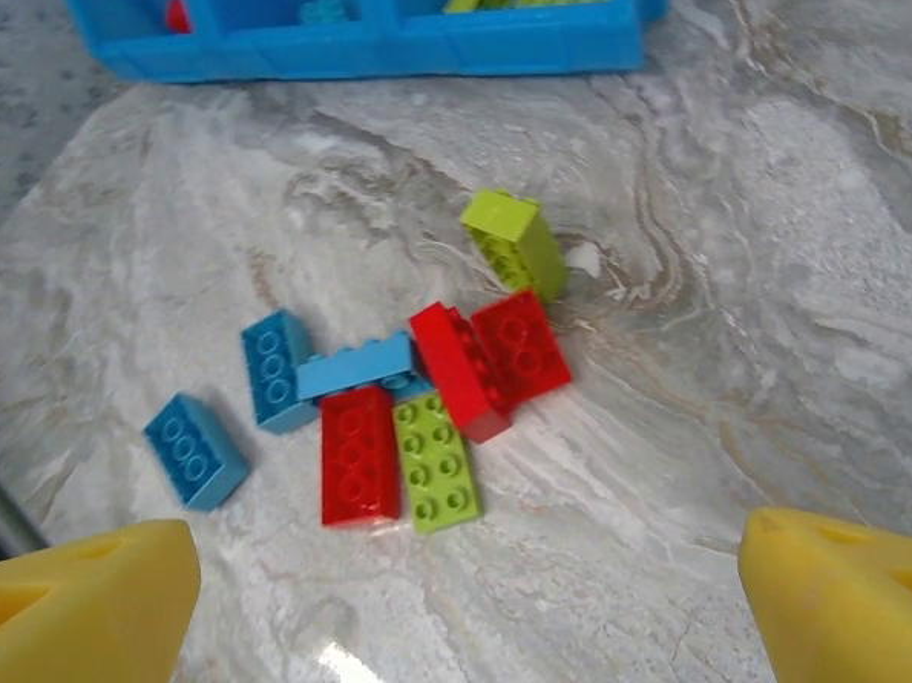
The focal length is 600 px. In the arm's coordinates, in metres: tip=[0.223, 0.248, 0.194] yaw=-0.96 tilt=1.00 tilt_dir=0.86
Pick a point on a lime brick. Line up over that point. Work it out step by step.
Lime brick: pixel (440, 487)
Spot straight below the gripper: (632, 604)
Error right in the picture ≈ -0.077 m
Error up in the picture ≈ 0.052 m
Picture right, in the arm's axes = (cos(yaw), sin(yaw)) = (cos(-0.96), sin(-0.96)) = (0.574, -0.819)
Picture up, in the arm's axes = (-sin(yaw), cos(yaw)) = (0.819, 0.574)
Move = error right * picture right + error up * picture up = -0.077 * (0.574, -0.819) + 0.052 * (0.819, 0.574) = (-0.002, 0.093) m
Goal = tip + move = (0.223, 0.248) + (-0.002, 0.093) = (0.221, 0.341) m
Distance to move = sqrt((-0.002)^2 + 0.093^2) = 0.093 m
Lined up already (within 0.02 m)? 0.093 >= 0.02, so no
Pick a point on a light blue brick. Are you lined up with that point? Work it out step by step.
Light blue brick: pixel (390, 362)
Spot straight below the gripper: (632, 604)
Error right in the picture ≈ -0.094 m
Error up in the picture ≈ 0.108 m
Picture right, in the arm's axes = (cos(yaw), sin(yaw)) = (cos(-0.96), sin(-0.96)) = (0.574, -0.819)
Picture up, in the arm's axes = (-sin(yaw), cos(yaw)) = (0.819, 0.574)
Move = error right * picture right + error up * picture up = -0.094 * (0.574, -0.819) + 0.108 * (0.819, 0.574) = (0.034, 0.139) m
Goal = tip + move = (0.223, 0.248) + (0.034, 0.139) = (0.257, 0.387) m
Distance to move = sqrt(0.034^2 + 0.139^2) = 0.143 m
Lined up (within 0.02 m)? 0.143 >= 0.02, so no
